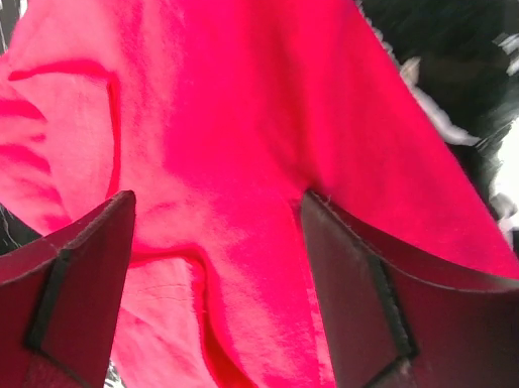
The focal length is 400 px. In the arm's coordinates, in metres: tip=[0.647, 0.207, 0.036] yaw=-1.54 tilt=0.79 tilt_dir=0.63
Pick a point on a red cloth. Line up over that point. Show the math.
Red cloth: at (190, 66)
Where the gripper would land: (219, 200)
Gap right in the image ≈ -0.009 m
Gap up in the image ≈ 0.050 m
Image right, in the arm's axes = (cos(yaw), sin(yaw)) = (cos(-1.54), sin(-1.54)) = (0.031, -1.000)
Image up, in the arm's axes = (-sin(yaw), cos(yaw)) = (1.000, 0.031)
Move = gap right × image right + gap up × image up = -0.009 × (0.031, -1.000) + 0.050 × (1.000, 0.031) = (0.050, 0.011) m
Target = tip + move = (0.647, 0.207) + (0.050, 0.011) = (0.697, 0.218) m
Length of the move = √(0.050² + 0.011²) = 0.051 m
Already lined up (within 0.02 m)? 0.051 ≥ 0.02, so no
